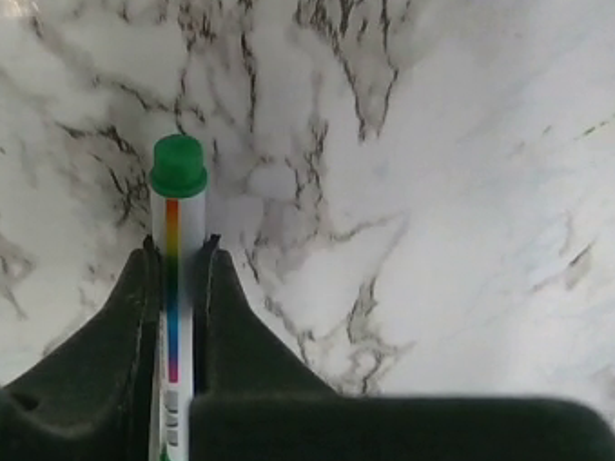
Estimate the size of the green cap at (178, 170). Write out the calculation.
Physical span ≈ 1.1 cm
Endpoints: (178, 135), (178, 196)
Span in pixels = 196 − 135 = 61 px
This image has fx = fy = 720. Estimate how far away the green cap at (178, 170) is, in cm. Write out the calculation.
Distance from the camera = focal length × physical span ÷ span in pixels = 720 × 1.1 ÷ 61 = 13.0 cm
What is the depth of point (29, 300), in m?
0.16
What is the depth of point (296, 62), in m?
0.13
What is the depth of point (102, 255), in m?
0.16
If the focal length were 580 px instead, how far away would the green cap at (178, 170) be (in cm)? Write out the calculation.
Distance from the camera = focal length × physical span ÷ span in pixels = 580 × 1.1 ÷ 61 = 10.5 cm
